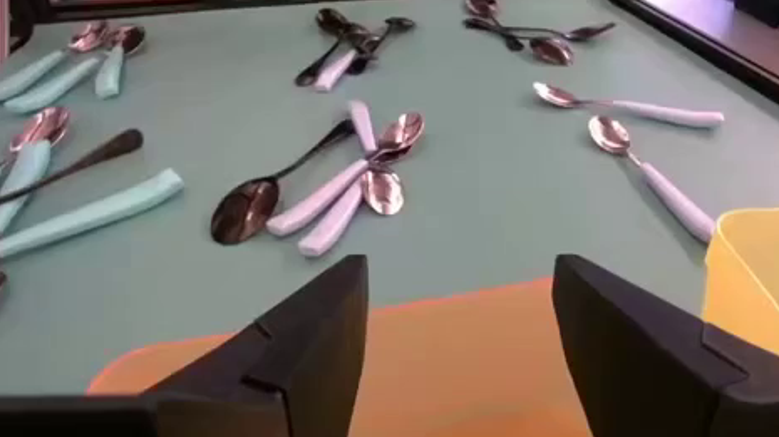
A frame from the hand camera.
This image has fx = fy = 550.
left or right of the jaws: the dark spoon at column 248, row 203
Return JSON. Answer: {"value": "left"}
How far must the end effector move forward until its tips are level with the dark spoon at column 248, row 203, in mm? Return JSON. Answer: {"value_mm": 207}
